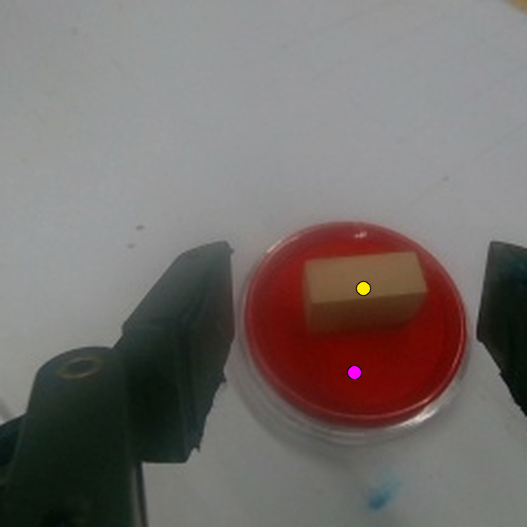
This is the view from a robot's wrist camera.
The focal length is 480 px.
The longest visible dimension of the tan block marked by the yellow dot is 3.7 centimeters.
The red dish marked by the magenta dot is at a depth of 15.1 centimeters.
